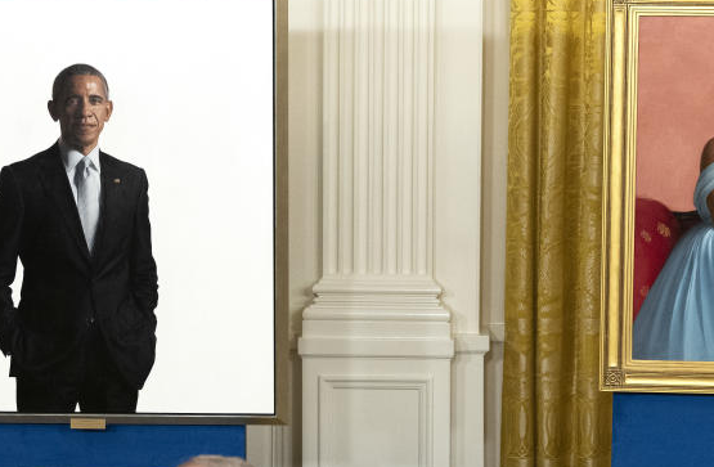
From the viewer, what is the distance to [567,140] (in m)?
6.05

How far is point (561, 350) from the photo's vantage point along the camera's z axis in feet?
19.9

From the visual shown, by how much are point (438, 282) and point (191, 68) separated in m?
1.52

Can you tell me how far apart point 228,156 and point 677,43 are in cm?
178

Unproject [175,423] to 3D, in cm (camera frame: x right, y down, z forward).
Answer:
(-72, 76, 543)

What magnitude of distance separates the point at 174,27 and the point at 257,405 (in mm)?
1518

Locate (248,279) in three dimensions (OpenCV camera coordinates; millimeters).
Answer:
(-427, 184, 5391)

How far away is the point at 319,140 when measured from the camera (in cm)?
612

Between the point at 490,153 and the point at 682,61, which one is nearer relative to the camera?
the point at 682,61

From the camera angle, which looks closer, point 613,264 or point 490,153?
point 613,264

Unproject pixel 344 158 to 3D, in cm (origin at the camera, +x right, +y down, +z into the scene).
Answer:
(-6, -33, 609)

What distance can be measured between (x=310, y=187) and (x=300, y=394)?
955 millimetres

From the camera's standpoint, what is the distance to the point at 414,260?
6080 millimetres

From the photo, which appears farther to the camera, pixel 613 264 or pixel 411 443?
pixel 411 443

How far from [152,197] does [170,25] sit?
67 centimetres

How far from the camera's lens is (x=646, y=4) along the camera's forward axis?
16.6 feet

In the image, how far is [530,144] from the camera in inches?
237

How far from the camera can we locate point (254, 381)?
540cm

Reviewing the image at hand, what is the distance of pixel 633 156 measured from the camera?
200 inches

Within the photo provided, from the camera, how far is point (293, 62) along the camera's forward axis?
20.1 ft

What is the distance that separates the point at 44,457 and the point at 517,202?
2294 mm
